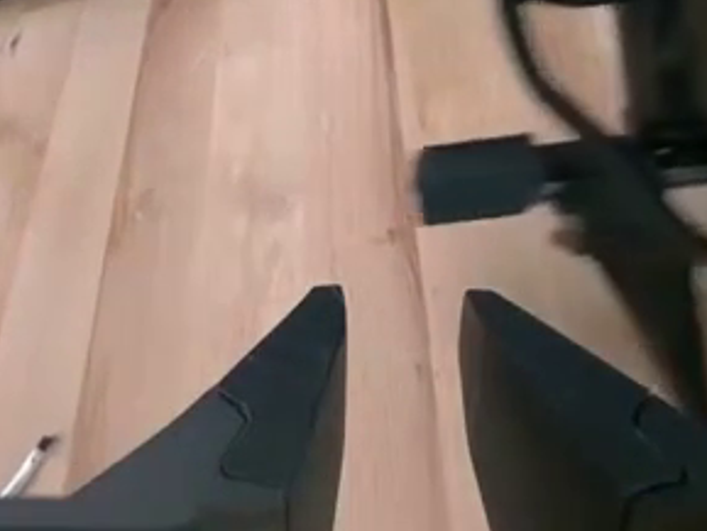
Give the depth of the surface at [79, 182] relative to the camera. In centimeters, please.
Measured from the camera, the surface at [79, 182] is 38.4 centimeters away.
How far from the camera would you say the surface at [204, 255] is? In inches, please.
The camera is separated from the surface at [204, 255] by 13.2 inches.
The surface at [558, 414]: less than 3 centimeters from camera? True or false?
False.
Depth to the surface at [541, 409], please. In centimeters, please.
From the lens, the surface at [541, 409] is about 7.5 centimeters away.
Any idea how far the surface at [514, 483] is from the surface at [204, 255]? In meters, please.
Measured point to point, the surface at [514, 483] and the surface at [204, 255] are 0.266 meters apart.
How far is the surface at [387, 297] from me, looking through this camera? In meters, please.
The distance from the camera to the surface at [387, 297] is 0.302 meters.
